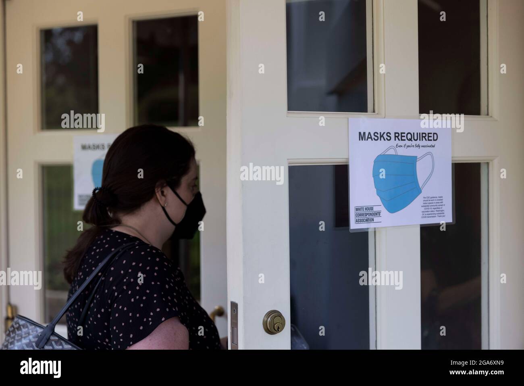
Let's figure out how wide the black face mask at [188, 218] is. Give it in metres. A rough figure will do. Somewhere near 0.12 metres.
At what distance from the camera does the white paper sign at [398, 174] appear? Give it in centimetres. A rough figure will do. The camera is 139 centimetres from the white paper sign at [398, 174].
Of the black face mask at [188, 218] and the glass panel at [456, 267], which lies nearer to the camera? The glass panel is in front.
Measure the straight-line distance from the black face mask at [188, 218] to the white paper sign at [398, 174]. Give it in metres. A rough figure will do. About 0.56 metres.
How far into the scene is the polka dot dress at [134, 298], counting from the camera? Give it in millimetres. The depth is 1355 millimetres.
